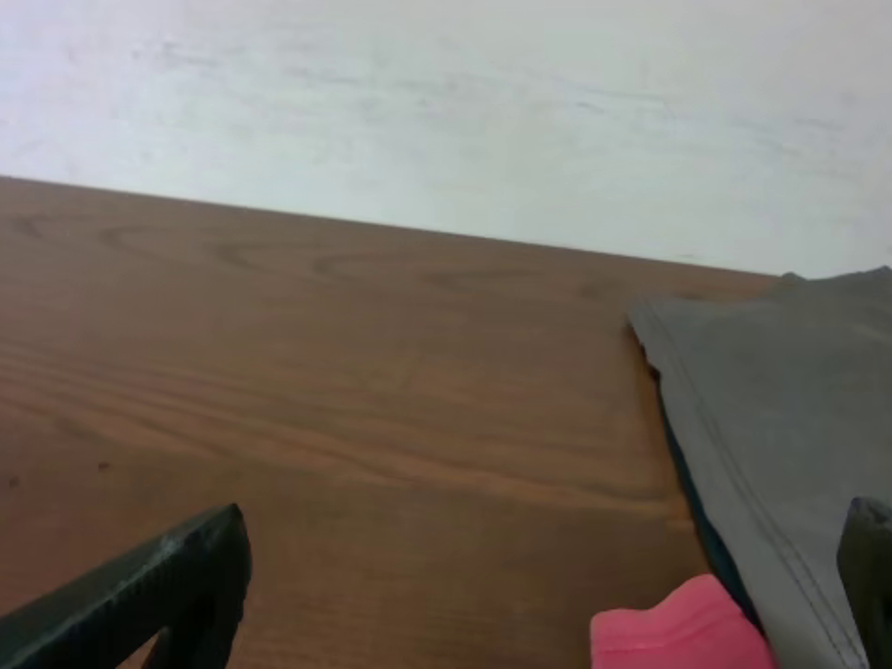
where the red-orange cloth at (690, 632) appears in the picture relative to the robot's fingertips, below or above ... below
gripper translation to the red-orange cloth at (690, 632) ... right: 6.0 centimetres; down: 13.9 centimetres; forward: 9.8 centimetres
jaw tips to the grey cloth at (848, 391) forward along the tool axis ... 25.9 centimetres
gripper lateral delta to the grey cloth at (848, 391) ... right: 19.3 centimetres
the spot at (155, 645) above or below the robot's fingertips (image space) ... below
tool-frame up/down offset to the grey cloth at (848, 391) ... down: 12.0 centimetres
